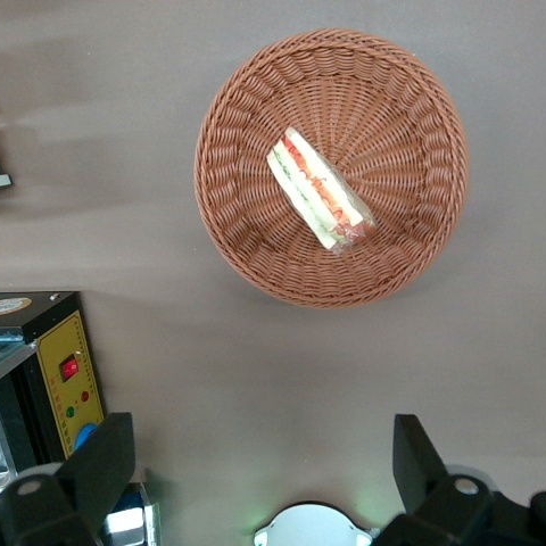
How far apart sideways are the gripper tips and the round reddish-brown wicker basket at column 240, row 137, and in what direction? [m] A rough figure will do.
Answer: left 0.05
What forward advance puts the fingertips level with the round reddish-brown wicker basket? [m] A rough figure will do. Just the number.
Answer: 0.37
Along the line the hand is pointing, how far ahead of the fingertips does the sandwich lie? [m] A rough figure will do. Just the number.
Answer: 0.29
How far to the side of the end effector does the sandwich lie? [m] A rough figure will do.
Answer: right 0.03
For the round reddish-brown wicker basket, give the up-or-down offset from the gripper's boresight in the wrist image. [m] A rough figure will do.
Answer: up 0.16
From the wrist camera's point of view, how high or low is the sandwich relative to the gripper's aim? [m] A rough figure will do.
Answer: up 0.09
